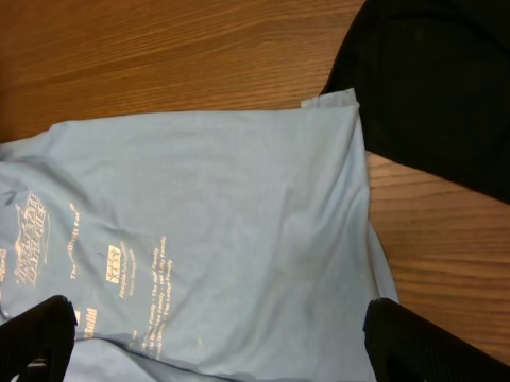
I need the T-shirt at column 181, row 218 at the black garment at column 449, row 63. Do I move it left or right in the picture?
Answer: Right
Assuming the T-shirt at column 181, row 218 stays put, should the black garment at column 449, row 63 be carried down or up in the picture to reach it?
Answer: Down
